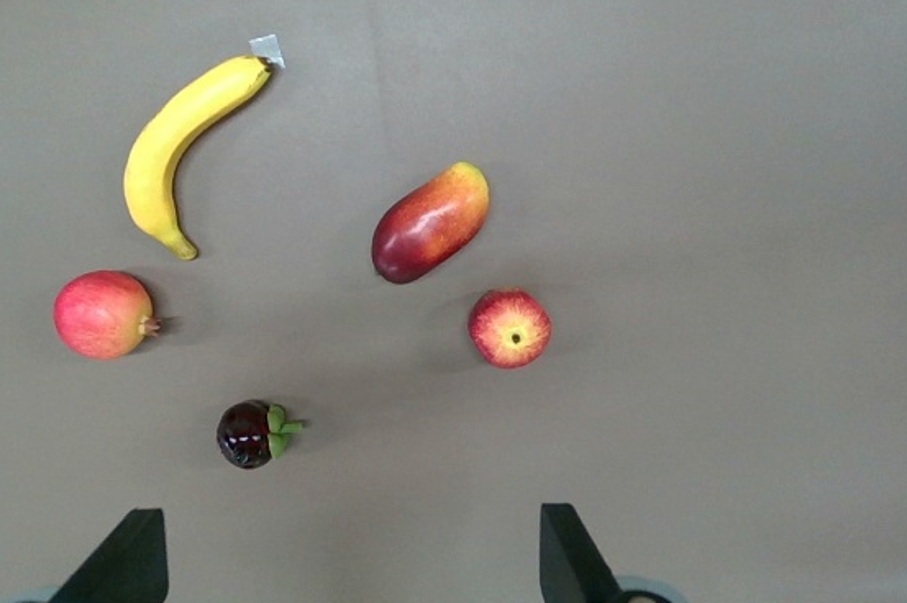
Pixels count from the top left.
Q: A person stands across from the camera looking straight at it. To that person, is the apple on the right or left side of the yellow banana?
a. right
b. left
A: b.
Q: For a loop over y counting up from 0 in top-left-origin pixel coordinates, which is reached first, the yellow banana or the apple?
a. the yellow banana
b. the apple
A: a.
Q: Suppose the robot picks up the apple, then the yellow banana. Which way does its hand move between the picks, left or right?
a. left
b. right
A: a.
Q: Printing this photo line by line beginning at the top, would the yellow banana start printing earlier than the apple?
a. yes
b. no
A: a.
